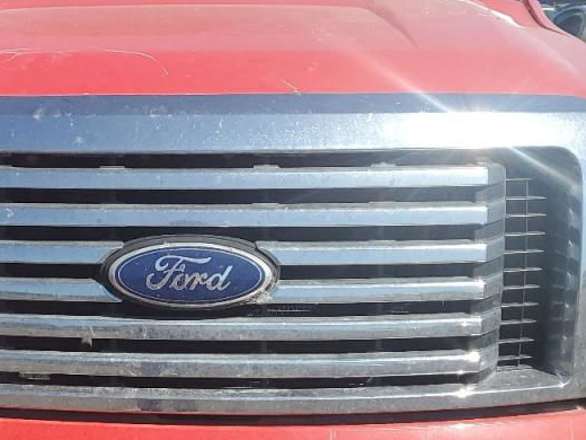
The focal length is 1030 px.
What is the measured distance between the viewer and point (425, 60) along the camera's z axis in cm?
198

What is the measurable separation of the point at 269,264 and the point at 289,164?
17cm

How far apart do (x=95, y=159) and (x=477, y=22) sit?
1099 mm

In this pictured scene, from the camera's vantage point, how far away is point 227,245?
175 cm

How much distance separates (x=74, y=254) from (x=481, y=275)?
710mm

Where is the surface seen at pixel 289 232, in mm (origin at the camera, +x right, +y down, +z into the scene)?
(-9, 23, 1802)

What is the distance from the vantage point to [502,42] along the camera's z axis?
2.24 metres

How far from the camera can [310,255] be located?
5.84 feet

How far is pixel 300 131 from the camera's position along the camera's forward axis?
1727 millimetres

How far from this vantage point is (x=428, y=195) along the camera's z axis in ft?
6.01

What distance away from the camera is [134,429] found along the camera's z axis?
176 cm

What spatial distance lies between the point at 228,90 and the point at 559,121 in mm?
566

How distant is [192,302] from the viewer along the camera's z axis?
1746mm

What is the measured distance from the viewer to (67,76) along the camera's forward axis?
179cm

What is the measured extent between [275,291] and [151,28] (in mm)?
684

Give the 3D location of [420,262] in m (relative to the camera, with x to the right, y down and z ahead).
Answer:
(0.21, 0.07, 1.82)

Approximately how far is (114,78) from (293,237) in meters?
0.42

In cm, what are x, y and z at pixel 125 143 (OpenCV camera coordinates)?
(-28, -13, 169)

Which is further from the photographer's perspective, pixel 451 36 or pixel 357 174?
pixel 451 36

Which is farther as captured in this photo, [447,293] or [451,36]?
[451,36]
